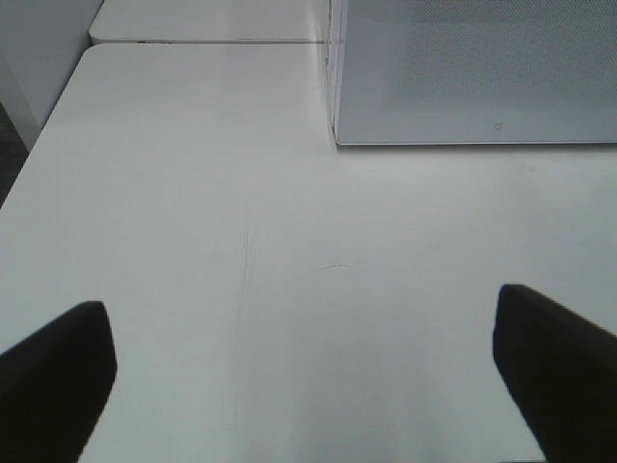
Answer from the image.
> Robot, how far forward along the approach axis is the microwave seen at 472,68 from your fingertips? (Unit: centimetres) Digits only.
38.4
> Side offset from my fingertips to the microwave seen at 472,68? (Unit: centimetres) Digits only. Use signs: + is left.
-16.8
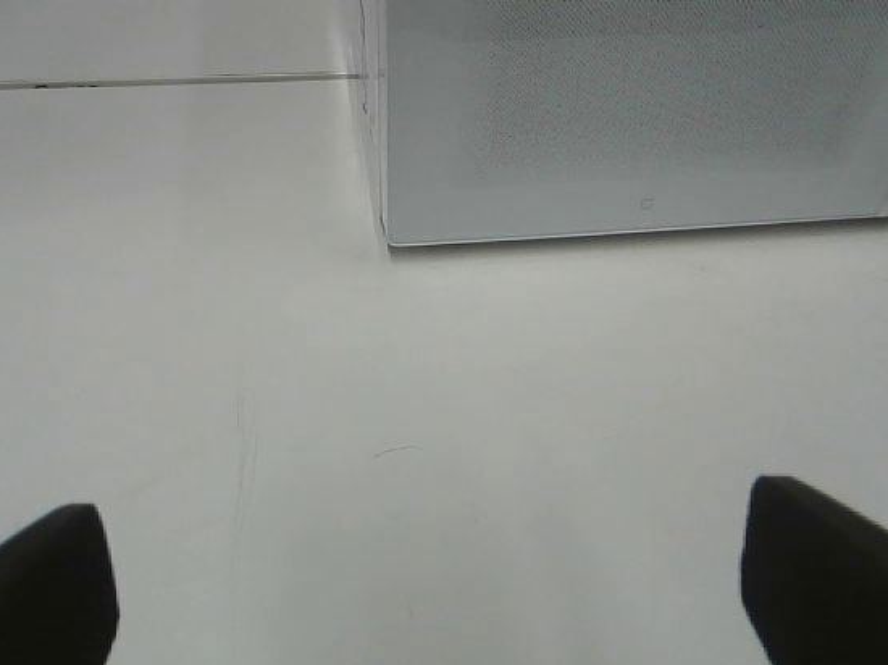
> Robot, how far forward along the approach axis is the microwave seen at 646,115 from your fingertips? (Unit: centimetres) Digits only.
40.5
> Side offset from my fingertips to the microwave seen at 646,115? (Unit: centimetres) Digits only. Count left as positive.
-13.6
